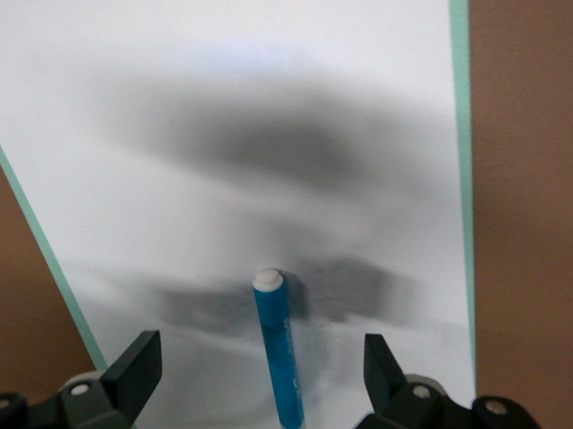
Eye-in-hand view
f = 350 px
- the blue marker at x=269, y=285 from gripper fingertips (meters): 0.027
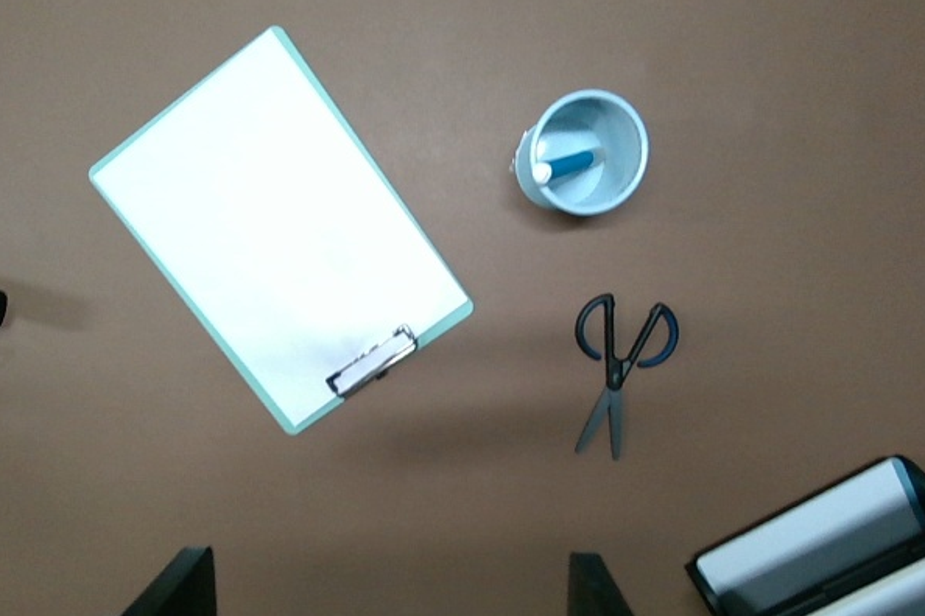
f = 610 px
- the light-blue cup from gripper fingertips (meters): 0.429
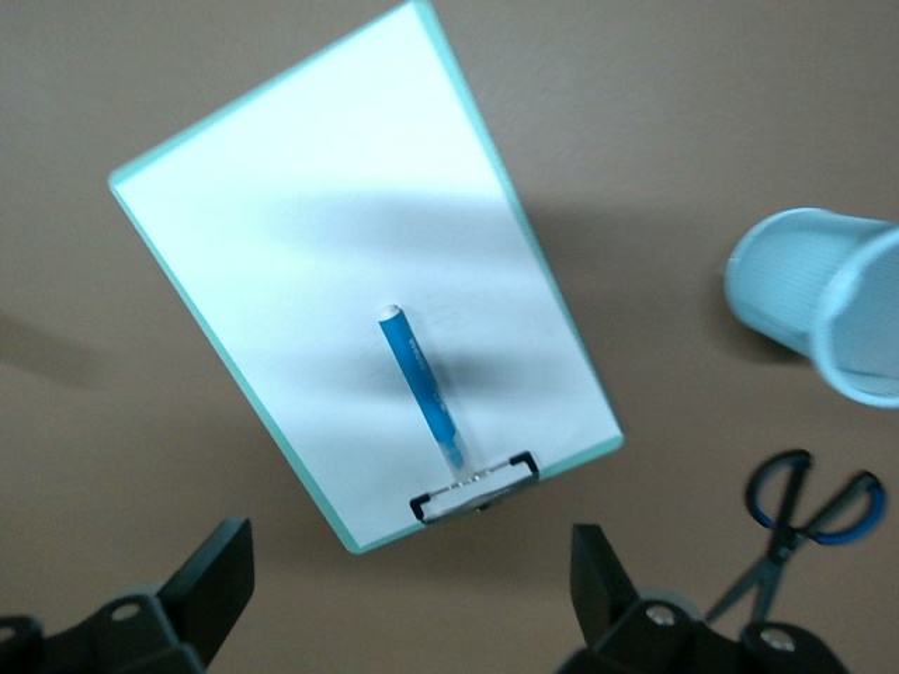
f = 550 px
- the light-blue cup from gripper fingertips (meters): 0.232
